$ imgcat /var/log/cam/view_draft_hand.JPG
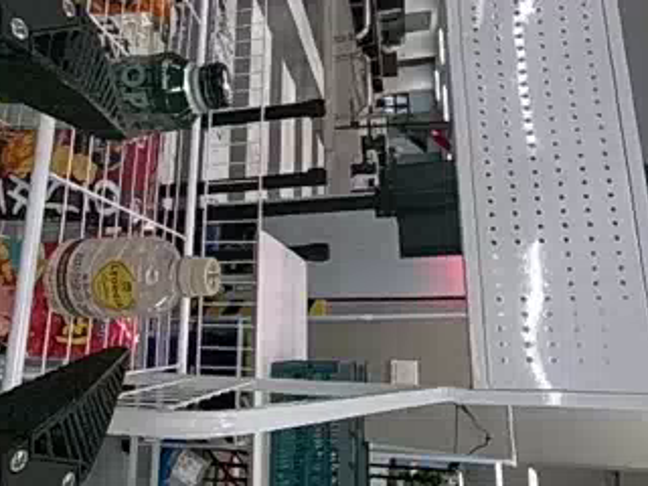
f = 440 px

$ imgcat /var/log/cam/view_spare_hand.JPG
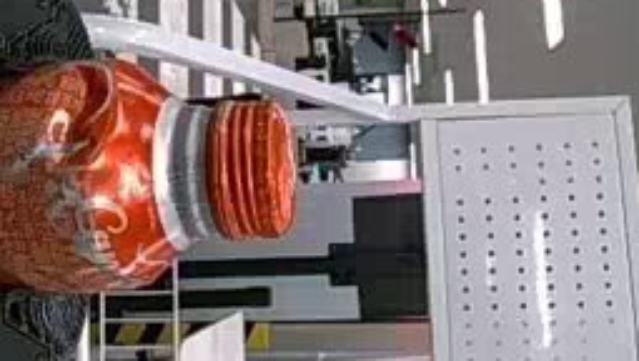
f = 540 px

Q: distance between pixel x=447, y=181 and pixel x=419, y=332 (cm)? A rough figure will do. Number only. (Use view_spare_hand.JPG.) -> 169
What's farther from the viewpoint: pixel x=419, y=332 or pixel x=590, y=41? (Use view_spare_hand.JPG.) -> pixel x=590, y=41
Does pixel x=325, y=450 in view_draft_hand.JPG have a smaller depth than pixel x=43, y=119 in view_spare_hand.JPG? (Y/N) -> N
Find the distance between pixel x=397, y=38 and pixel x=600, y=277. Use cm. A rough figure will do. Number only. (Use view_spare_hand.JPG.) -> 633
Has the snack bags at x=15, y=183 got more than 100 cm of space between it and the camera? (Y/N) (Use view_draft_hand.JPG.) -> N
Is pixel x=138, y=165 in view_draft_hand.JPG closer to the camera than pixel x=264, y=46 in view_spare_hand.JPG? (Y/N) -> Y
